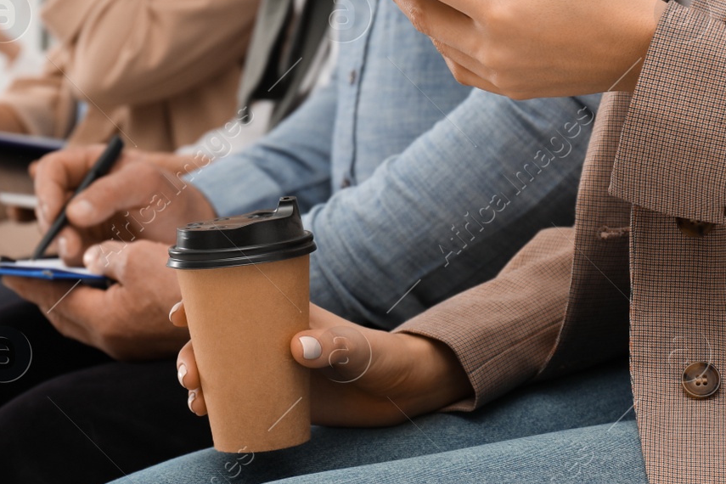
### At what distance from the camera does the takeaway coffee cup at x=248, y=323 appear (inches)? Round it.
Around 37 in.

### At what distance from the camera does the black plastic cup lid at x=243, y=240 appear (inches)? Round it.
Around 36 in.

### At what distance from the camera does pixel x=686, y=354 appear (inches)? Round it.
Around 35 in.

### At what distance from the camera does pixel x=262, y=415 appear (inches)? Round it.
Around 37 in.

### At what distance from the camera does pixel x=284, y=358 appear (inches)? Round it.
Around 37 in.

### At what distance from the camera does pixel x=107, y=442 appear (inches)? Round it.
Around 45 in.

